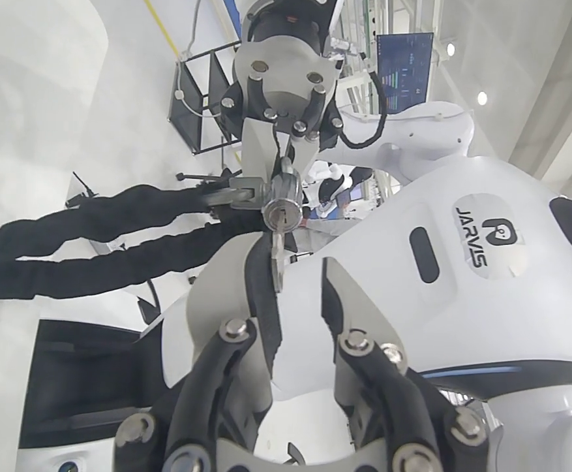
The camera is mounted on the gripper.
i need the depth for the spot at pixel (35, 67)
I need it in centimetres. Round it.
39 centimeters.
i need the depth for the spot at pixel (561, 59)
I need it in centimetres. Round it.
368 centimeters.
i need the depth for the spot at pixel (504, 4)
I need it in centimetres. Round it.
388 centimeters.
